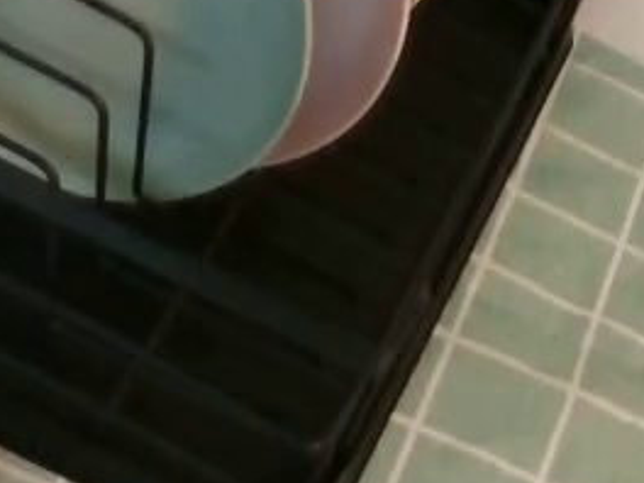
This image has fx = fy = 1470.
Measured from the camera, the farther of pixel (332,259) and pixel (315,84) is pixel (332,259).
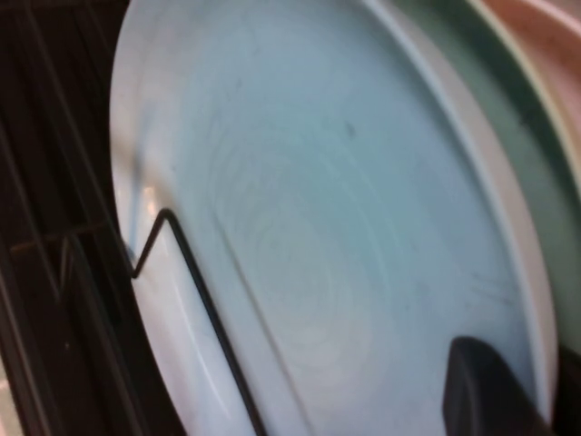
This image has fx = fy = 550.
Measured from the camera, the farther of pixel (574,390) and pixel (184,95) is pixel (184,95).
